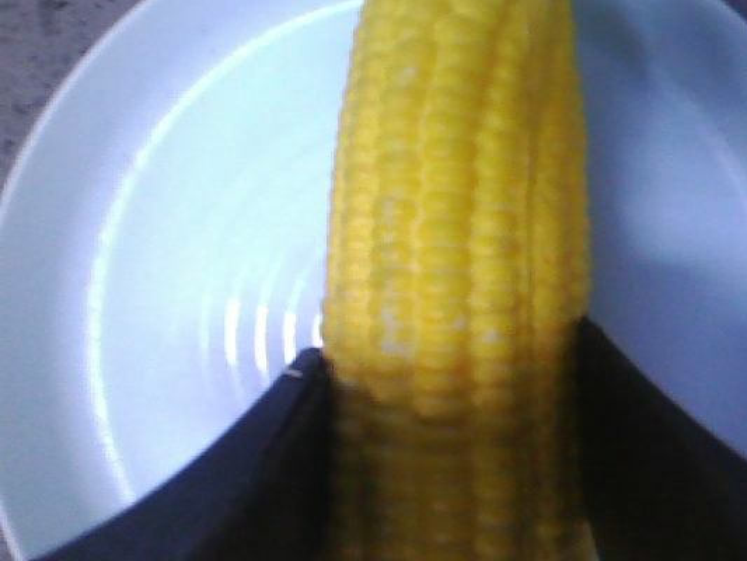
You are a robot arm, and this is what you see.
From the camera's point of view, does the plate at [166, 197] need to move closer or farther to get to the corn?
closer
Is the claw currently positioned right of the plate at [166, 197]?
yes
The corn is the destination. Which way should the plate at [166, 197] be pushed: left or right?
right
